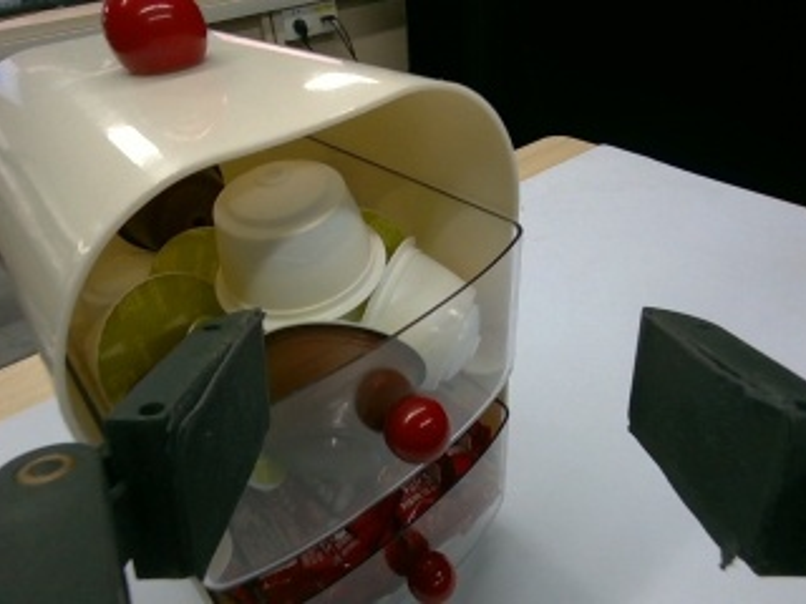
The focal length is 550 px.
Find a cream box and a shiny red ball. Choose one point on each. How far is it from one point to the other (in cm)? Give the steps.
Cream box: at (190, 139), depth ≈ 10.9 cm
Shiny red ball: at (154, 31), depth ≈ 13.9 cm
Gap across the image ≈ 4.2 cm
Depth gap = 13.9 - 10.9 = 3.0 cm
Distance = sqrt(gap across the image^2 + depth gap^2) = sqrt(4.2^2 + 3.0^2) = 5.2 cm
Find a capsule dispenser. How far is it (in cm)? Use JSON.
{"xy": [253, 252], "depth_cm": 14.5}
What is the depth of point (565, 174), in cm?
54.9
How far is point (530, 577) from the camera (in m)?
0.241
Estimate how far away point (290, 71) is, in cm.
13.9
